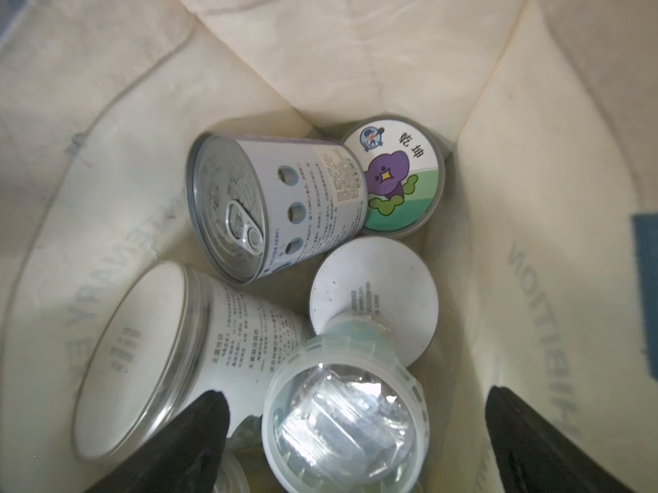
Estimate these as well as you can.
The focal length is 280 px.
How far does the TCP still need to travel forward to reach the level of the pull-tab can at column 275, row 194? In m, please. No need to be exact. 0.06 metres
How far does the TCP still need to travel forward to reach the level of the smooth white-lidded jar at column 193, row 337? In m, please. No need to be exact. 0.03 metres
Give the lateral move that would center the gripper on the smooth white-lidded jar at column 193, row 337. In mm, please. left 75 millimetres
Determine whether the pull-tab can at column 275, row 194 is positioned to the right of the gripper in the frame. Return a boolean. false
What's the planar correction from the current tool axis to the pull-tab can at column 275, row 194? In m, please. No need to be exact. left 0.04 metres, up 0.05 metres
